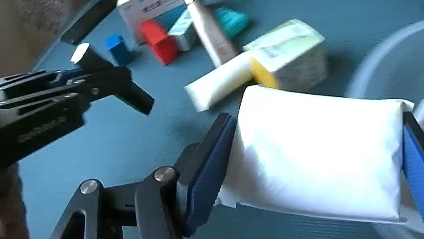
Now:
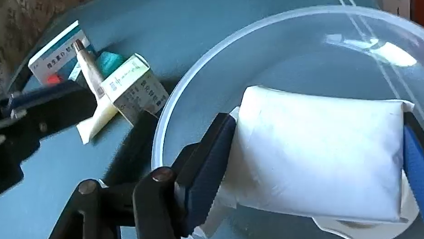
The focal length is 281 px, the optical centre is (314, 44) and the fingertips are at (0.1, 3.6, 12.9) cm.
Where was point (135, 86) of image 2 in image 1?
[302, 57]
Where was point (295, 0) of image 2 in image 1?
out of view
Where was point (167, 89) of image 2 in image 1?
[328, 67]
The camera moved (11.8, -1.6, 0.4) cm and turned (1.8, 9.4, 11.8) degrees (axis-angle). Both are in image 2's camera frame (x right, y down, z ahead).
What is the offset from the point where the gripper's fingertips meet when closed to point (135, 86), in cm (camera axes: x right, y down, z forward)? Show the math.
Match in image 1: (302, 57)
Lens distortion: too large to triangulate
Depth ≈ 21.4 cm
Right of the camera ≈ -16.1 cm
Down from the camera ≈ 3.8 cm
Offset = (right, down, depth) - fingertips = (-16.1, 3.8, 21.4) - (0.1, 3.6, 12.9) = (-16.2, 0.2, 8.5) cm
Between the fingers? no
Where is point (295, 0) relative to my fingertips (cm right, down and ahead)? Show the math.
Match in image 1: out of view, so can't triangulate
Depth ≈ 35.9 cm
Right of the camera = (x - centre x) · depth / focal length = (295 - 314) · 35.9 / 281 = -2.4 cm
Down from the camera = (y - centre y) · depth / focal length = (0 - 44) · 35.9 / 281 = -5.6 cm
Offset = (right, down, depth) - fingertips = (-2.4, -5.6, 35.9) - (0.1, 3.6, 12.9) = (-2.5, -9.2, 23.0) cm
Between the fingers? no
